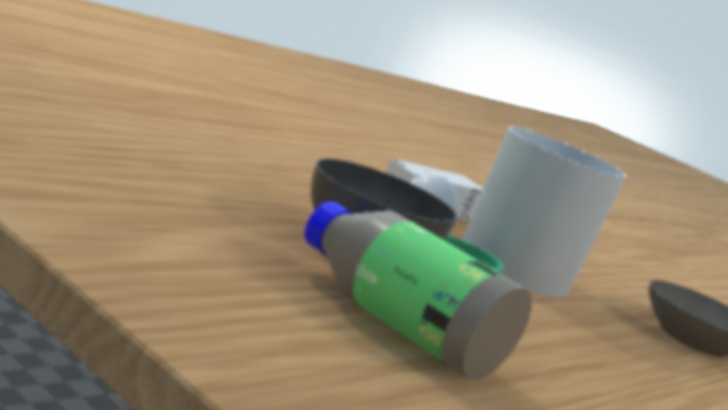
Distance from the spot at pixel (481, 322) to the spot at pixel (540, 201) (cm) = 24.6
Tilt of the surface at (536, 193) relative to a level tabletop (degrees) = 90
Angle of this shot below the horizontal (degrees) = 13
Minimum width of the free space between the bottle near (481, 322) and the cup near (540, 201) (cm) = 16.7
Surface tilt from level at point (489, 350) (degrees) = 90
